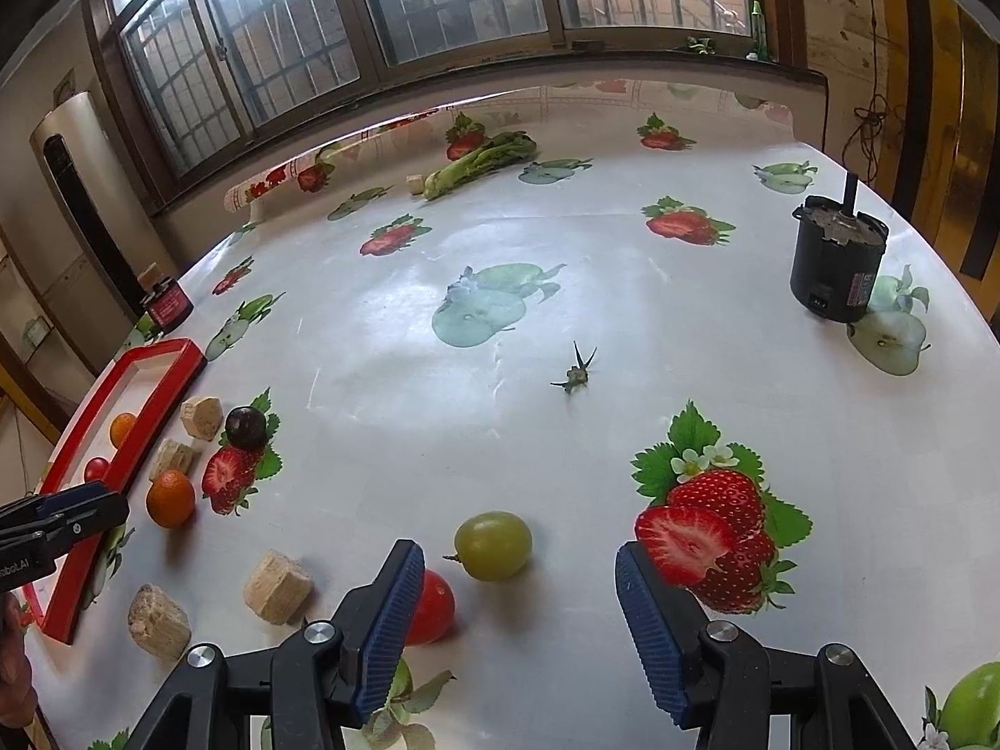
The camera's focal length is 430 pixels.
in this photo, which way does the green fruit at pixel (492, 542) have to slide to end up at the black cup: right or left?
right
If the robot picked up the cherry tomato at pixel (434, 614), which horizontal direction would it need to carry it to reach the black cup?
right
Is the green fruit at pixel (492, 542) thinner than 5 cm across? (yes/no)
yes
